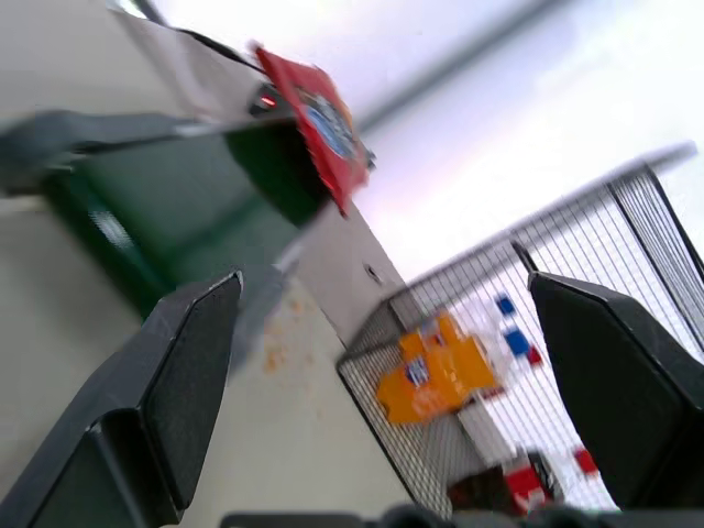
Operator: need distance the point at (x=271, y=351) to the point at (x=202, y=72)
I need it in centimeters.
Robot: 33.8
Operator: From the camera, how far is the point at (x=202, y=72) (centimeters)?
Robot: 48.2
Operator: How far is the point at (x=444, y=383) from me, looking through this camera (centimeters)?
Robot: 41.9
